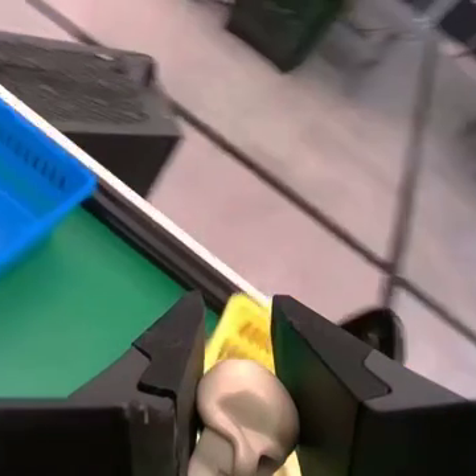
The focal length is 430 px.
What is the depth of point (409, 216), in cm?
185.2
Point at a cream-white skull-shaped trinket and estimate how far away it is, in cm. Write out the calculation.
Position in the image: (245, 405)
Opposite edges: (201, 417), (298, 417)
Size in the image = 298 − 201 = 97 px
True size ≈ 1.9 cm
Depth = focal length × true size ÷ size in the image = 430 × 1.9 ÷ 97 = 8.4 cm
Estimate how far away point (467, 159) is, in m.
2.502
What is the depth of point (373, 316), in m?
0.346
